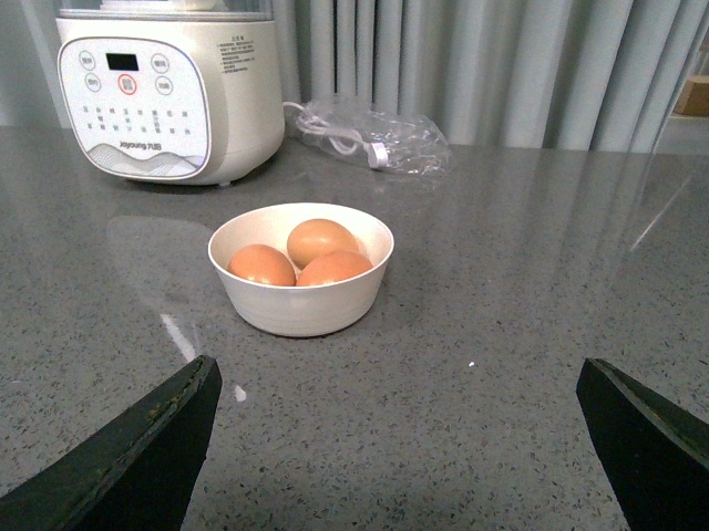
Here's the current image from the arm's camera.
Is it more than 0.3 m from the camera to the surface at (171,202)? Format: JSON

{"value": true}

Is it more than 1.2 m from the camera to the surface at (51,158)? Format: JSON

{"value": false}

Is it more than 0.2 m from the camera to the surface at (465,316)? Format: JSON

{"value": true}

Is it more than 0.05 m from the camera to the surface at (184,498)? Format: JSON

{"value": true}

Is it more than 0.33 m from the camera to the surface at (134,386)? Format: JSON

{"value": false}

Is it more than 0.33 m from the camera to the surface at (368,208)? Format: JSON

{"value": true}

